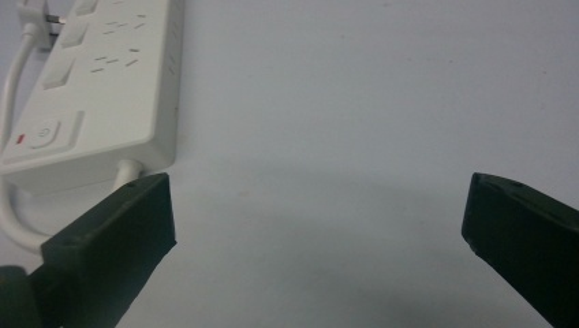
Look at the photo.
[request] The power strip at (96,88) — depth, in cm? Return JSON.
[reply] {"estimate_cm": 18.3}
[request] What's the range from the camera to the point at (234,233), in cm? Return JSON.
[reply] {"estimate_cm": 14.7}
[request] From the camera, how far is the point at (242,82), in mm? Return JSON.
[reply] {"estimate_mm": 207}
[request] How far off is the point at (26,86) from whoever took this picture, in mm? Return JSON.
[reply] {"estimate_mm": 238}
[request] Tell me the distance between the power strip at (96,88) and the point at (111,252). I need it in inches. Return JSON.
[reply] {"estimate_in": 6.3}
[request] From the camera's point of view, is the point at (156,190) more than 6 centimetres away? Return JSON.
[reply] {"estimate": true}
